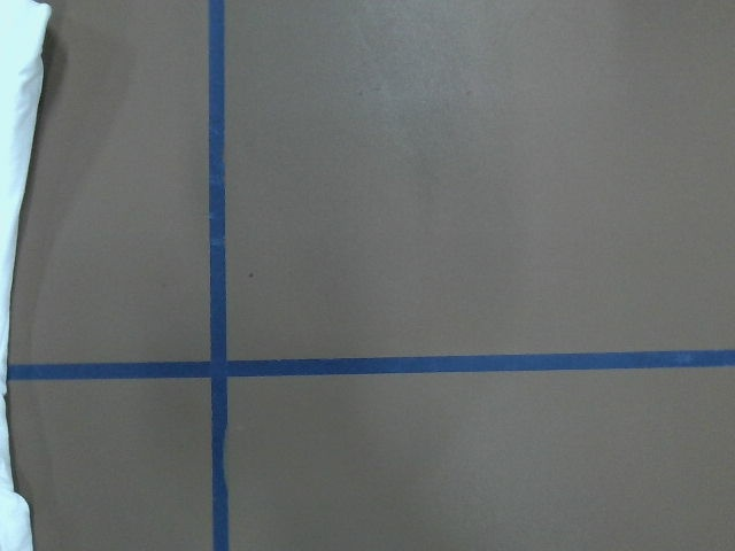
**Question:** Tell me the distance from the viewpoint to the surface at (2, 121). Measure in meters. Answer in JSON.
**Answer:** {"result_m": 0.311}

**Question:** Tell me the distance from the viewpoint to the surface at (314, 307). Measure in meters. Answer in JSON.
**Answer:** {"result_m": 0.325}

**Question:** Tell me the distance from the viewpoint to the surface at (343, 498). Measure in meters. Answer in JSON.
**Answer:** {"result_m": 0.322}

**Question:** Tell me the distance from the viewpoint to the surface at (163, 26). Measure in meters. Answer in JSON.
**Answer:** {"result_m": 0.332}

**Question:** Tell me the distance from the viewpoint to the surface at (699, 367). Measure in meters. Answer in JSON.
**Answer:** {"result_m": 0.319}

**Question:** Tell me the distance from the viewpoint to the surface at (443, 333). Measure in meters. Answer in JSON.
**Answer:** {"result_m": 0.323}

